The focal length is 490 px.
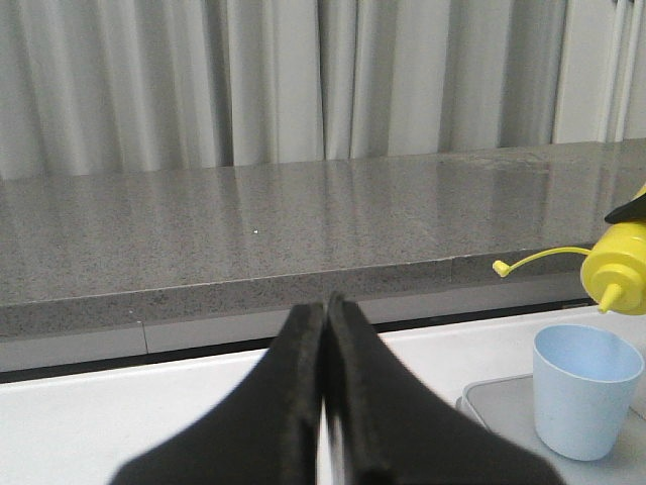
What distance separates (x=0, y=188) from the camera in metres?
1.002

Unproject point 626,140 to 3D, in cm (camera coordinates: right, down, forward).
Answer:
(78.1, -20.4, 128.9)

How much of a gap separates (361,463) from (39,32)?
1179mm

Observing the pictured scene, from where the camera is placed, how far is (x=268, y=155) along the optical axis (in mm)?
1188

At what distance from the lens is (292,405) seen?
0.075 metres

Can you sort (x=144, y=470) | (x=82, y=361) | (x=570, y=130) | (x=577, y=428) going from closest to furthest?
1. (x=144, y=470)
2. (x=577, y=428)
3. (x=82, y=361)
4. (x=570, y=130)

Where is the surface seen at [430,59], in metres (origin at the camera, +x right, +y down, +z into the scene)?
(0.252, -0.379, 1.173)

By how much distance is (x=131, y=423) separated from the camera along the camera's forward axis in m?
0.484

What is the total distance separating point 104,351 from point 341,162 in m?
0.710

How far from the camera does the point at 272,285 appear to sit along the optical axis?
0.570 m

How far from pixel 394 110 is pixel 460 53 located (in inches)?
8.21

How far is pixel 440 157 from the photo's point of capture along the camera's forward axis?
1168 millimetres

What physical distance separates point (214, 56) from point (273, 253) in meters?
0.624

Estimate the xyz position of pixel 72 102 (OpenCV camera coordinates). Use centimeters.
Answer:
(-52.7, -24.6, 104.5)

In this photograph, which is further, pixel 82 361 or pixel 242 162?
pixel 242 162

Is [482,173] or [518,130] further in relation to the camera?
[518,130]

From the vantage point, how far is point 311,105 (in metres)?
1.134

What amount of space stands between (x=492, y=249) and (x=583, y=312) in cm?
16.1

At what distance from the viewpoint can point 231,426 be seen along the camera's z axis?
0.225 feet

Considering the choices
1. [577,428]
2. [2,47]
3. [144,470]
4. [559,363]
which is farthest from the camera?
[2,47]

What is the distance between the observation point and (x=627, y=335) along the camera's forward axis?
23.78 inches

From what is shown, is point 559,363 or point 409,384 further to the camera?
point 559,363

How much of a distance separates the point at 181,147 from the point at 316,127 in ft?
1.039
